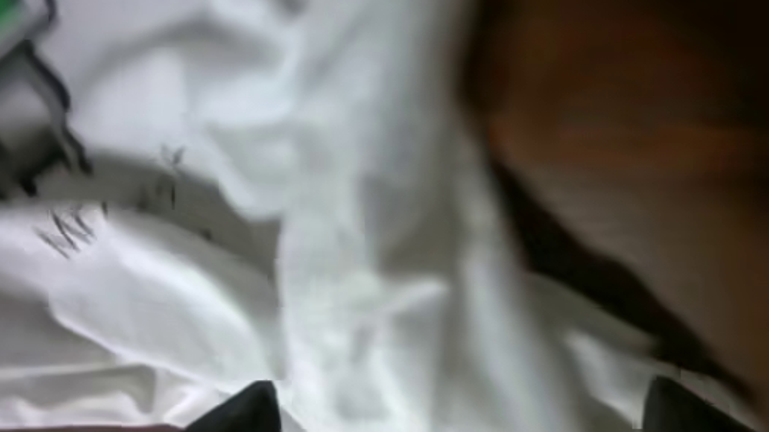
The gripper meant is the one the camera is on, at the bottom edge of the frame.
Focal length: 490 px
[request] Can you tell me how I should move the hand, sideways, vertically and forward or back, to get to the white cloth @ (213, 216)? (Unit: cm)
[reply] left 9.3, then up 0.2, then forward 9.9
